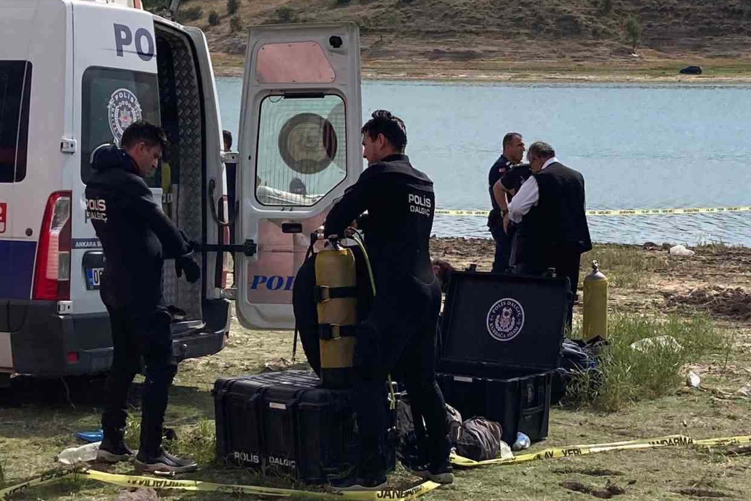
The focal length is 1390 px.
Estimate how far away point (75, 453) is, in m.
7.098
